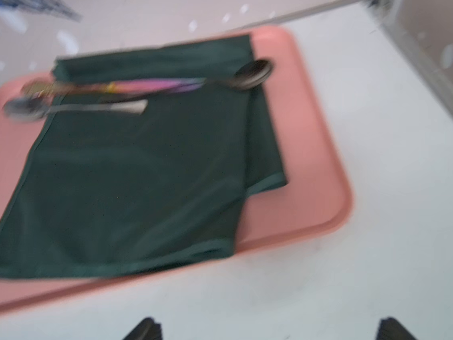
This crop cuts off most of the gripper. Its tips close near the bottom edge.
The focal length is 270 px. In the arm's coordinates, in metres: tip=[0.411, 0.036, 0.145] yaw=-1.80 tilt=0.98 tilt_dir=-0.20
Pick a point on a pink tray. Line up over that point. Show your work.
Pink tray: pixel (296, 207)
Going straight down, the gripper lands at: (273, 338)
Gap right in the image ~ 0.023 m
Gap up in the image ~ 0.101 m
Image right, in the arm's axes = (cos(yaw), sin(yaw)) = (cos(-1.80), sin(-1.80)) = (-0.227, -0.974)
Image up, in the arm's axes = (-sin(yaw), cos(yaw)) = (0.974, -0.227)
Move = gap right * image right + gap up * image up = 0.023 * (-0.227, -0.974) + 0.101 * (0.974, -0.227) = (0.093, -0.045) m
Goal = tip + move = (0.411, 0.036) + (0.093, -0.045) = (0.504, -0.009) m
Length of the move = sqrt(0.093**2 + (-0.045)**2) = 0.103 m
Lined up already (within 0.02 m)? 0.103 >= 0.02, so no
